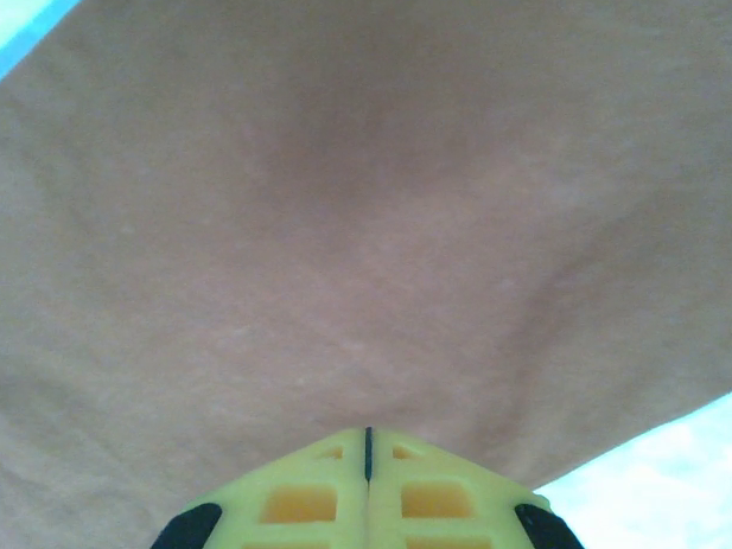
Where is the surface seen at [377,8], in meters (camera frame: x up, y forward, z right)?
(0.066, 0.115, 0.003)

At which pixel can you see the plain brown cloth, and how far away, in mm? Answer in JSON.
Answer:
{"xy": [343, 224], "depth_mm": 133}

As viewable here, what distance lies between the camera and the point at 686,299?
0.135 metres

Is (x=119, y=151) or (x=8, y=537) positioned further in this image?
(x=8, y=537)

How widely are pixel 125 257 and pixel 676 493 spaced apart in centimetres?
19.7

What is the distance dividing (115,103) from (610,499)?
20.0 centimetres

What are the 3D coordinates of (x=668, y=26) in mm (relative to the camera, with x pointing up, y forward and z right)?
(61, 113, 74)

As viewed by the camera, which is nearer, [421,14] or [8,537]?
[421,14]

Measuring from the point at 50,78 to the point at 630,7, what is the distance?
0.491 feet

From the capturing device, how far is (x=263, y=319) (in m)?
0.144

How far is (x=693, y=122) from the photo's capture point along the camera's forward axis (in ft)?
0.393

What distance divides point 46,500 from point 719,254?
0.242 m

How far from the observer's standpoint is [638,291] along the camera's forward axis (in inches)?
5.32

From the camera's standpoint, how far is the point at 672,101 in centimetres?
11.8

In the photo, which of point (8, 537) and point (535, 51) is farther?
point (8, 537)

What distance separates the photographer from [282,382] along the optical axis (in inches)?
5.95

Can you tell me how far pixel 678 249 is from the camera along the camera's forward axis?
0.429 feet

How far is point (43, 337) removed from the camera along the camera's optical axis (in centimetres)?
15.0
